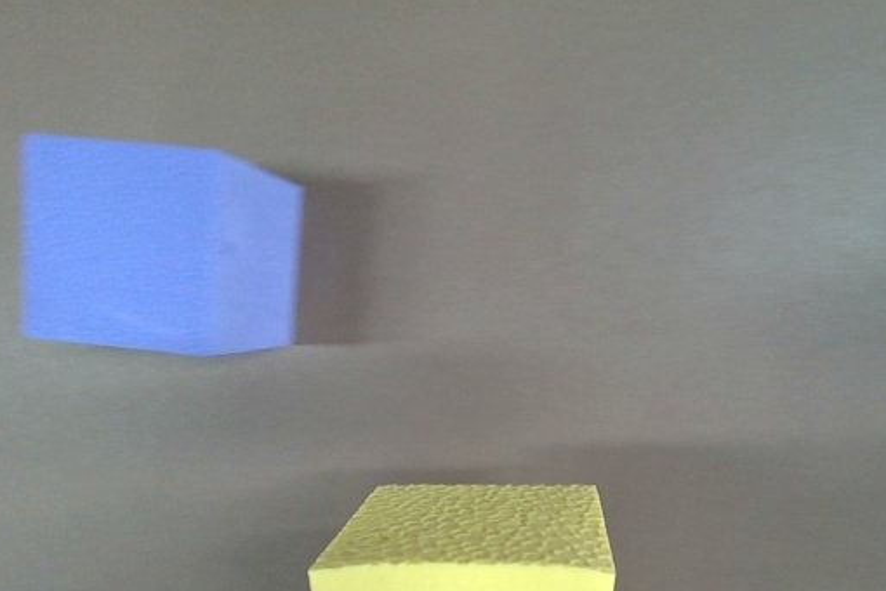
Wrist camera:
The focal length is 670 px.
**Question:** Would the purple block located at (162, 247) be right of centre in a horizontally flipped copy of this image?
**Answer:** yes

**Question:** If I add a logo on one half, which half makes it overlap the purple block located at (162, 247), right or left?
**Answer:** left

